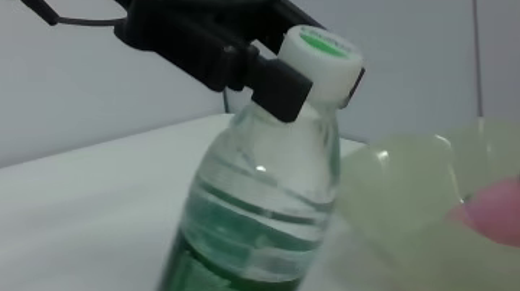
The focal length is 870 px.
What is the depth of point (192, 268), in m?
0.366
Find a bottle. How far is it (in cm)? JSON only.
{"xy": [257, 208], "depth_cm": 34.8}
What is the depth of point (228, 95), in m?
1.016
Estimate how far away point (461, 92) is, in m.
0.691
